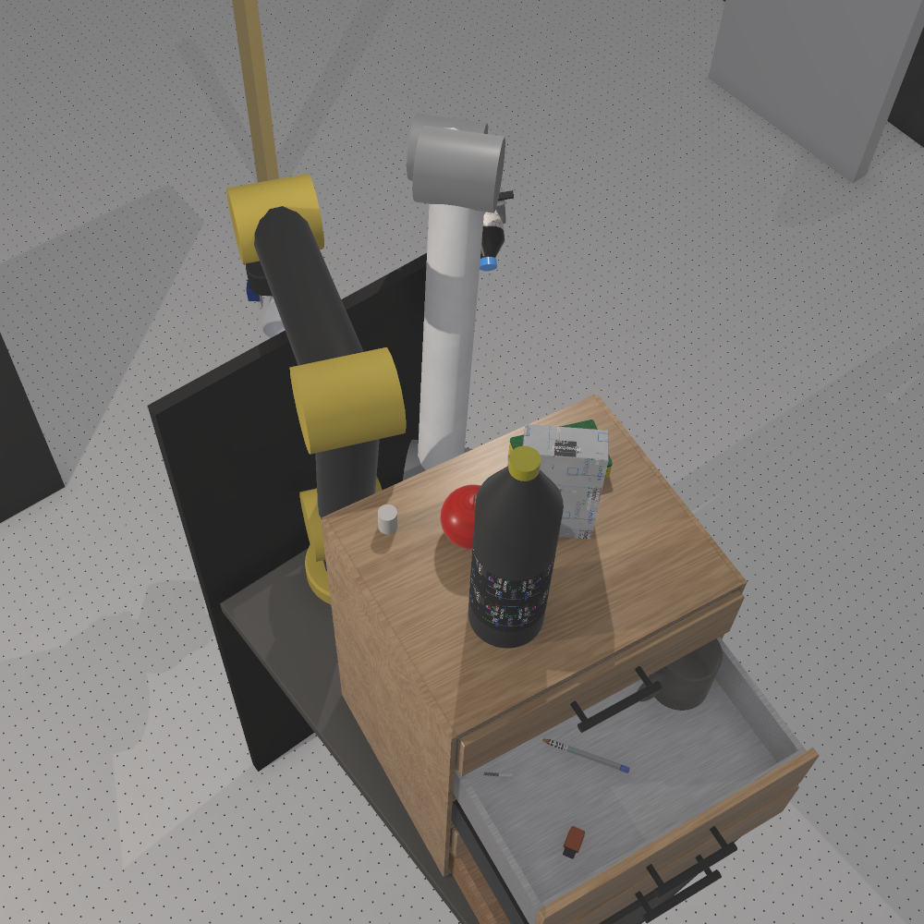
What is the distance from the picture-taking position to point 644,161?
374.9 cm

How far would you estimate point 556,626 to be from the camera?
1.419 metres

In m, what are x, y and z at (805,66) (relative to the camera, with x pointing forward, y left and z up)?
(3.629, -1.008, 1.162)

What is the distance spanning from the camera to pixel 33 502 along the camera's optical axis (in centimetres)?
297.2

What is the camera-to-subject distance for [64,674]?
2.732 metres

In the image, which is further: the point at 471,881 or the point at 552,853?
the point at 471,881

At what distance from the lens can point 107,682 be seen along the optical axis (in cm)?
272.4

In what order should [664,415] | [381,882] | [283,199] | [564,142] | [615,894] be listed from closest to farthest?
[615,894] → [283,199] → [381,882] → [664,415] → [564,142]

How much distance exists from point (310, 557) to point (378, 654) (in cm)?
51.6

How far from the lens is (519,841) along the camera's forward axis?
4.828 feet

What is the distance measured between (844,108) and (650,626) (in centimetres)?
264.3

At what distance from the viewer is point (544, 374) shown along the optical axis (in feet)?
10.695

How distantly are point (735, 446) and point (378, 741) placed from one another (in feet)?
5.422

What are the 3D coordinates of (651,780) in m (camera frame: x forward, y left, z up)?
(1.520, -0.233, -0.391)

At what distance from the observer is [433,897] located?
247.8cm

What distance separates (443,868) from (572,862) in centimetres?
31.1

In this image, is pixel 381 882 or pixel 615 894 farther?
pixel 381 882
